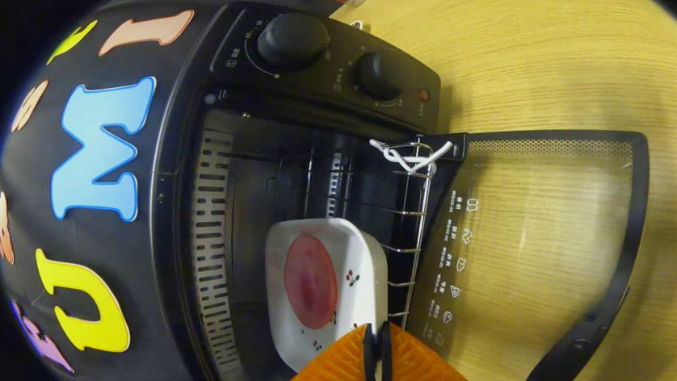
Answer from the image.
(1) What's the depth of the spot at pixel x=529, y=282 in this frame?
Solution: Approximately 12.0 centimeters
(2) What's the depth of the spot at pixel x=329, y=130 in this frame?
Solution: Approximately 15.1 centimeters
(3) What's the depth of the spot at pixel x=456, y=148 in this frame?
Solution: Approximately 14.5 centimeters
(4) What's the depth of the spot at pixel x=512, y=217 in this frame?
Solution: Approximately 13.8 centimeters
